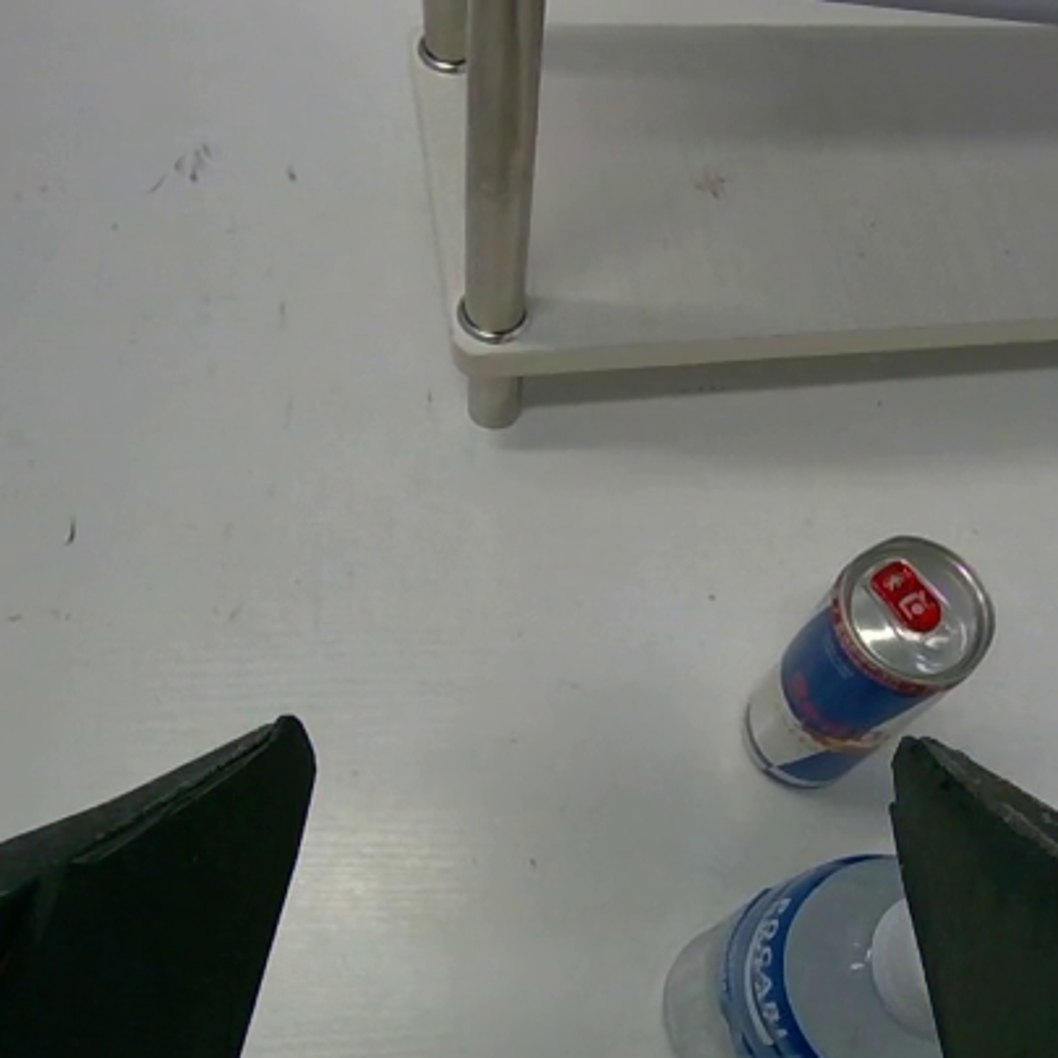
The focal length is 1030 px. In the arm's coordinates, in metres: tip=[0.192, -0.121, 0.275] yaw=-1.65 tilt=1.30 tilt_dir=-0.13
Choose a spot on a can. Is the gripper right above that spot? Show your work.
Can: at (899, 628)
Where the gripper would land: (506, 959)
Gap right in the picture: about 0.110 m
Gap up in the picture: about 0.089 m
Picture right, in the arm's axes = (cos(yaw), sin(yaw)) = (cos(-1.65), sin(-1.65)) = (-0.079, -0.997)
Picture up, in the arm's axes = (-sin(yaw), cos(yaw)) = (0.997, -0.079)
Move = gap right * picture right + gap up * picture up = 0.110 * (-0.079, -0.997) + 0.089 * (0.997, -0.079) = (0.080, -0.117) m
Target = tip + move = (0.192, -0.121) + (0.080, -0.117) = (0.272, -0.238) m
Length of the move = sqrt(0.080^2 + (-0.117)^2) = 0.142 m
Lined up (within 0.02 m)? 0.142 >= 0.02, so no
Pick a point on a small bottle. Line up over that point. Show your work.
Small bottle: at (795, 1004)
Where the gripper would land: (506, 959)
Gap right in the picture: about 0.062 m
Gap up in the picture: about -0.025 m
Picture right, in the arm's axes = (cos(yaw), sin(yaw)) = (cos(-1.65), sin(-1.65)) = (-0.079, -0.997)
Picture up, in the arm's axes = (-sin(yaw), cos(yaw)) = (0.997, -0.079)
Move = gap right * picture right + gap up * picture up = 0.062 * (-0.079, -0.997) + (-0.025) * (0.997, -0.079) = (-0.030, -0.060) m
Target = tip + move = (0.192, -0.121) + (-0.030, -0.060) = (0.162, -0.181) m
Length of the move = sqrt((-0.030)^2 + (-0.060)^2) = 0.067 m
Lined up to begin with (within 0.02 m)? 0.067 >= 0.02, so no
